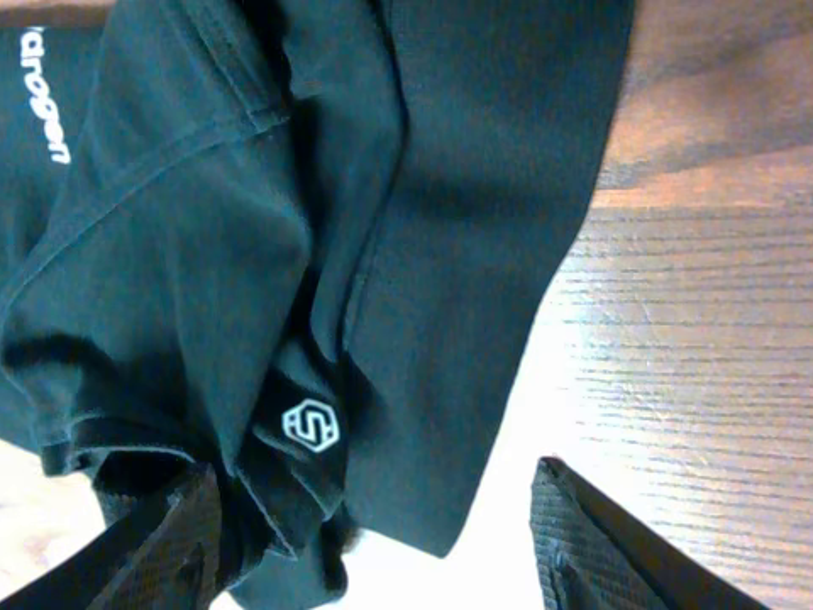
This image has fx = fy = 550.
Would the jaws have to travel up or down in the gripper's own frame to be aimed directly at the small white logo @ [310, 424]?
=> Down.
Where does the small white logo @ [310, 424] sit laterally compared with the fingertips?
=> Left by 21 millimeters.
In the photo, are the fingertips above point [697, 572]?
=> Yes.
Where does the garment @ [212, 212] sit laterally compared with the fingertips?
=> Left by 54 millimeters.
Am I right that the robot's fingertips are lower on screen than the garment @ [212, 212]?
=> Yes.
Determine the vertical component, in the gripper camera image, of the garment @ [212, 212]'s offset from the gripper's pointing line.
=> Up by 22 millimeters.
